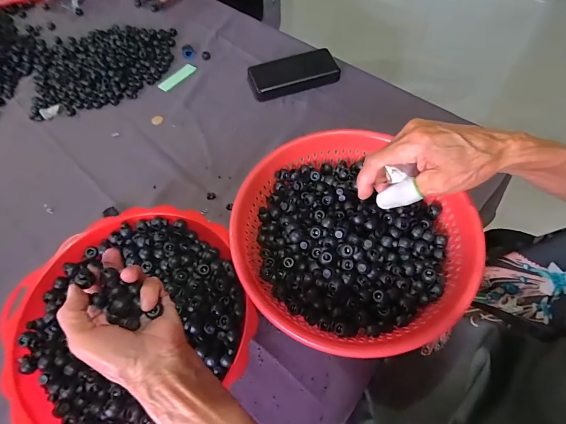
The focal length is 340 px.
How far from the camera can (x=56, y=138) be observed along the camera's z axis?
569 millimetres

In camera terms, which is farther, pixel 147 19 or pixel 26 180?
pixel 147 19

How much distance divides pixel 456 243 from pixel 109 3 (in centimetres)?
89.1

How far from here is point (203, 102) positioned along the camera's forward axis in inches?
23.89

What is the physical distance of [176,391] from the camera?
0.26 metres

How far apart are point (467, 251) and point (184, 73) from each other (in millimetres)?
569

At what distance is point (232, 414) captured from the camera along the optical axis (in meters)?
0.26

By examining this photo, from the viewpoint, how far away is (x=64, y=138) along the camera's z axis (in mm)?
569

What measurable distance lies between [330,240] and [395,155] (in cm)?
13.2

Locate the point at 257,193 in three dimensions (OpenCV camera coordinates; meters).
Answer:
(-0.031, -0.023, 0.405)

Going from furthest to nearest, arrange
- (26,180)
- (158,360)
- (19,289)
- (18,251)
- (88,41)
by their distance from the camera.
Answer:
(88,41) → (26,180) → (18,251) → (19,289) → (158,360)

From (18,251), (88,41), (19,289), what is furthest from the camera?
(88,41)

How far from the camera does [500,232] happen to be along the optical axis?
0.47 meters

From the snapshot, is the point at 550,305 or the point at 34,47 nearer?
the point at 550,305

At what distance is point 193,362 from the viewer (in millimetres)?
274

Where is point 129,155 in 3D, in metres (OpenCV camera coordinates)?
(-0.250, -0.093, 0.545)

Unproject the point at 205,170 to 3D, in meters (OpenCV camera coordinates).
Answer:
(-0.120, -0.065, 0.520)

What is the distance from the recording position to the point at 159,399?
0.836 feet

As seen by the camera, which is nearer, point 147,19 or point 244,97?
point 244,97

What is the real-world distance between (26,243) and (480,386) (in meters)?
0.56

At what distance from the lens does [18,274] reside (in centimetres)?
44.6

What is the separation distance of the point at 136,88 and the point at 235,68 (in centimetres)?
18.7

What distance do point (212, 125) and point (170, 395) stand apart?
431mm
